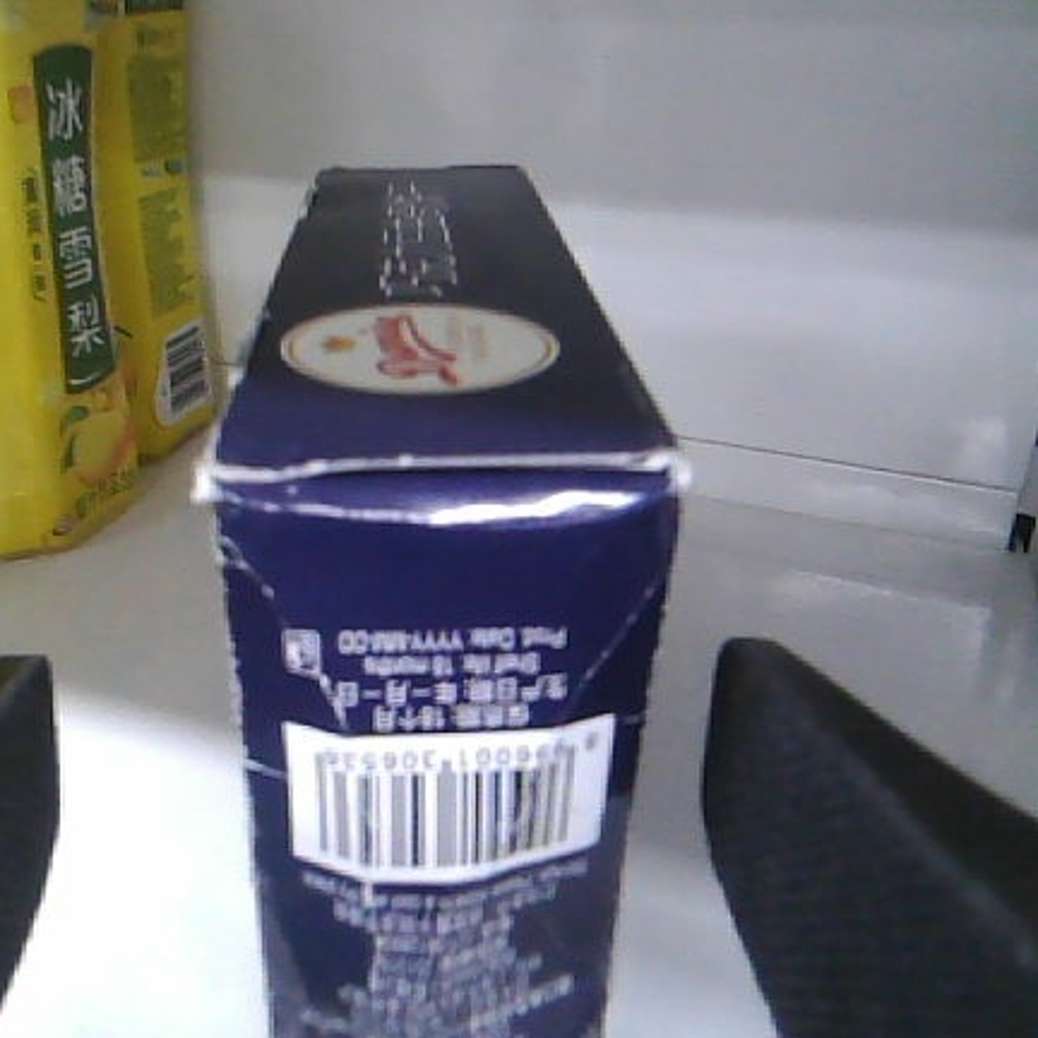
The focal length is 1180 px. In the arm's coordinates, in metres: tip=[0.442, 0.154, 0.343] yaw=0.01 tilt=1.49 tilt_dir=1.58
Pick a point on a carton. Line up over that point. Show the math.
Carton: at (438, 693)
Where the gripper would land: (385, 736)
Error right in the image ≈ 0.005 m
Error up in the image ≈ -0.009 m, after correcting for the viewing angle (in raw pixels, the point is above the landing spot)
Image right, in the arm's axes = (cos(yaw), sin(yaw)) = (cos(0.01), sin(0.01)) = (1.000, 0.010)
Image up, in the arm's axes = (-sin(yaw), cos(yaw)) = (-0.010, 1.000)
Move = error right × image right + error up × image up = 0.005 × (1.000, 0.010) + (-0.009) × (-0.010, 1.000) = (0.005, -0.009) m
Target = tip + move = (0.442, 0.154) + (0.005, -0.009) = (0.447, 0.145) m
Distance to move = √(0.005² + (-0.009)²) = 0.010 m
Lined up already (within 0.02 m)? 0.010 < 0.02, so yes
